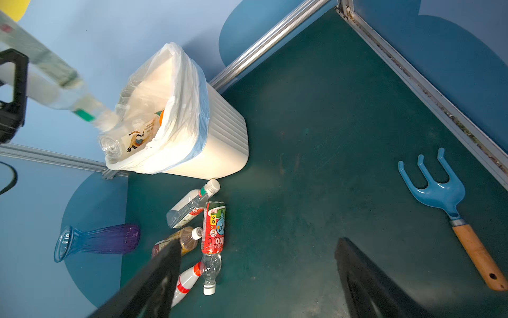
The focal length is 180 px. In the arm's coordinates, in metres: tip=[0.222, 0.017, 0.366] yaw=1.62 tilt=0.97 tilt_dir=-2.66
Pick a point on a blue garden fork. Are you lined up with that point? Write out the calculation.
Blue garden fork: pixel (441, 195)
Spot straight below the gripper: (341, 228)
Gap right in the image ≈ 0.171 m
Gap up in the image ≈ 0.050 m
Image right, in the arm's axes = (cos(yaw), sin(yaw)) = (cos(1.62), sin(1.62)) = (-0.049, 0.999)
Image up, in the arm's axes = (-sin(yaw), cos(yaw)) = (-0.999, -0.049)
Move = gap right * image right + gap up * image up = 0.171 * (-0.049, 0.999) + 0.050 * (-0.999, -0.049) = (-0.058, 0.168) m
Goal = tip + move = (0.222, 0.017) + (-0.058, 0.168) = (0.164, 0.185) m
Length of the move = sqrt((-0.058)^2 + 0.168^2) = 0.178 m
Lined up (within 0.02 m)? 0.178 >= 0.02, so no
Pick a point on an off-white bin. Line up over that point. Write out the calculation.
Off-white bin: pixel (223, 157)
Spot straight below the gripper: (341, 228)
Gap right in the image ≈ -0.237 m
Gap up in the image ≈ 0.160 m
Image right, in the arm's axes = (cos(yaw), sin(yaw)) = (cos(1.62), sin(1.62)) = (-0.049, 0.999)
Image up, in the arm's axes = (-sin(yaw), cos(yaw)) = (-0.999, -0.049)
Move = gap right * image right + gap up * image up = -0.237 * (-0.049, 0.999) + 0.160 * (-0.999, -0.049) = (-0.148, -0.245) m
Goal = tip + move = (0.222, 0.017) + (-0.148, -0.245) = (0.074, -0.228) m
Length of the move = sqrt((-0.148)^2 + (-0.245)^2) = 0.286 m
Already lined up (within 0.02 m)? 0.286 >= 0.02, so no
